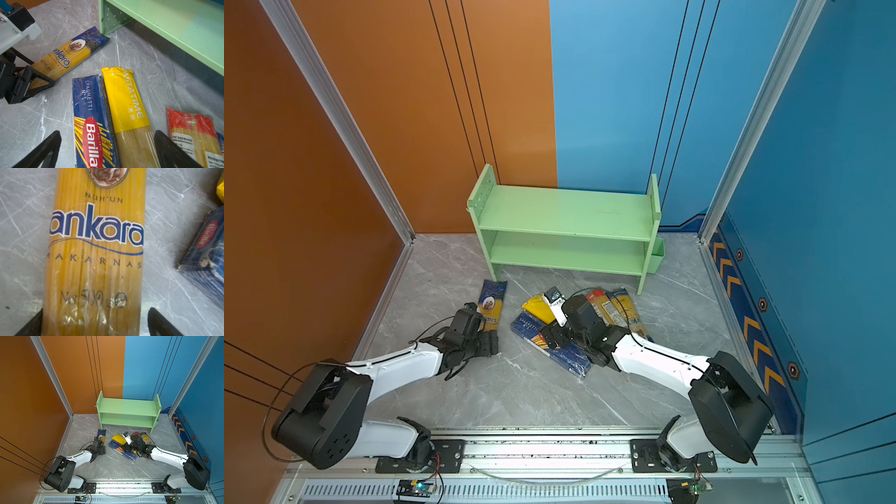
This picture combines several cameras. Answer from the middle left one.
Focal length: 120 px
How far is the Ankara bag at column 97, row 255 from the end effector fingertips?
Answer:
5.0 cm.
